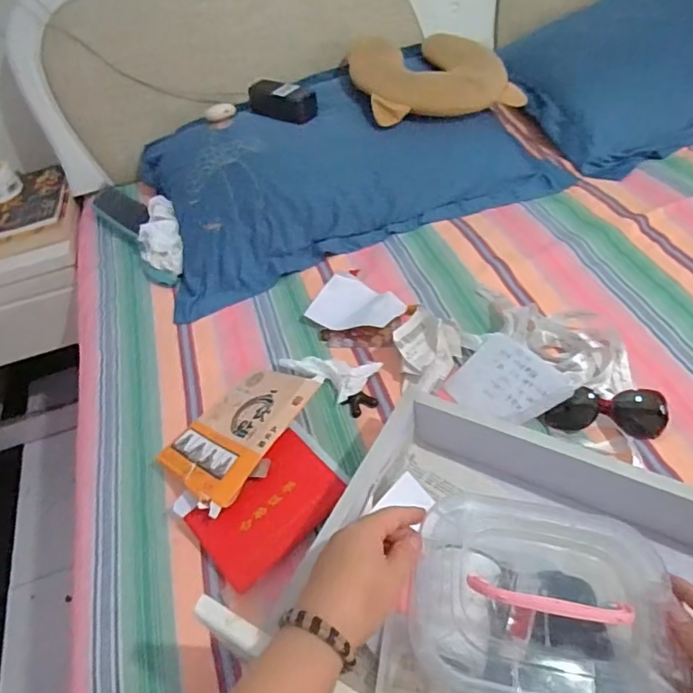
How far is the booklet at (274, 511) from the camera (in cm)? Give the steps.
Endpoints: (211, 560), (321, 459)
Real span ≈ 16.8 cm
Span in pixels = √((321 - 211)² + (560 - 459)²) = 149 px
Focal length ≈ 530 px
Distance from the camera = focal length × real span / span in pixels = 530 × 16.8 / 149 = 59.8 cm
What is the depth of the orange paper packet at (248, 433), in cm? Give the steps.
Endpoints: (312, 378), (198, 501)
Real span ≈ 20.6 cm
Span in pixels = √((312 - 198)² + (501 - 378)²) = 168 px
Distance from the camera = focal length × real span / span in pixels = 530 × 20.6 / 168 = 65.0 cm
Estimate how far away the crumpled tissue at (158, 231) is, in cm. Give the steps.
Endpoints: (157, 195), (174, 276)
Real span ≈ 14.7 cm
Span in pixels = √((174 - 157)² + (276 - 195)²) = 83 px
Distance from the camera = focal length × real span / span in pixels = 530 × 14.7 / 83 = 93.9 cm
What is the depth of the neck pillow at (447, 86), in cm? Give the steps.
Endpoints: (354, 85), (504, 64)
Real span ≈ 29.3 cm
Span in pixels = √((504 - 354)² + (85 - 64)²) = 151 px
Distance from the camera = focal length × real span / span in pixels = 530 × 29.3 / 151 = 102.8 cm
